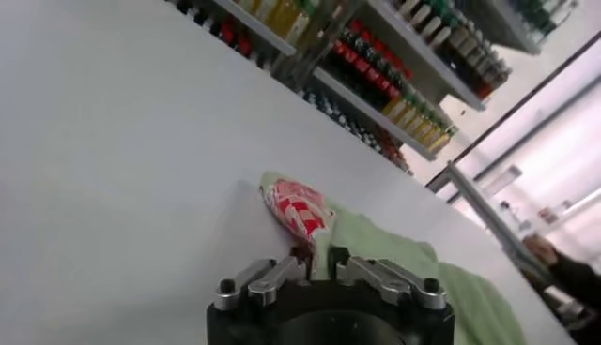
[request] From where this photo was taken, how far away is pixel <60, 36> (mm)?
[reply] 253 millimetres
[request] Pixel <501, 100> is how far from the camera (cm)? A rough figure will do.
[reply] 214 centimetres
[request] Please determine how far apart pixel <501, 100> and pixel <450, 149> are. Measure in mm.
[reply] 470 millimetres
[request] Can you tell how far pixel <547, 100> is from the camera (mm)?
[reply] 2263 millimetres
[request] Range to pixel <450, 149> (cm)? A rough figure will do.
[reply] 236 centimetres
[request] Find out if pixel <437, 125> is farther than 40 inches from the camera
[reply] yes
